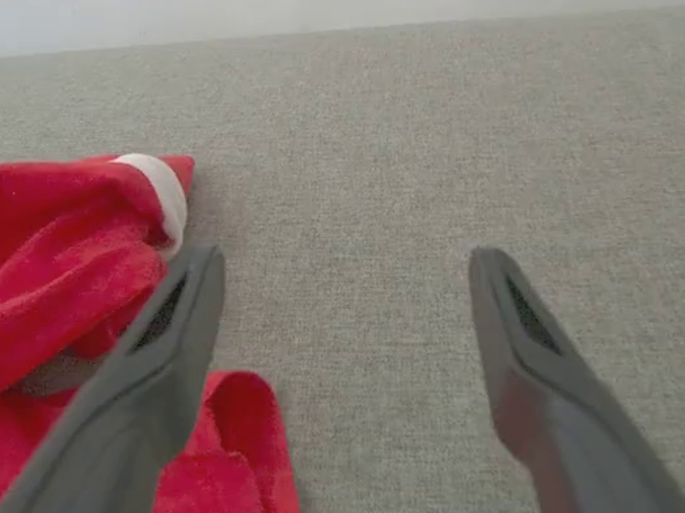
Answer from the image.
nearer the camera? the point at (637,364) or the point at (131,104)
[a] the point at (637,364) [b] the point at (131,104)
a
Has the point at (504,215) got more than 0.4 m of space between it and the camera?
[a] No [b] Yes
a
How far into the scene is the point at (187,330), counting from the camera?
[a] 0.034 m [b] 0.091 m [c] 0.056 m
b
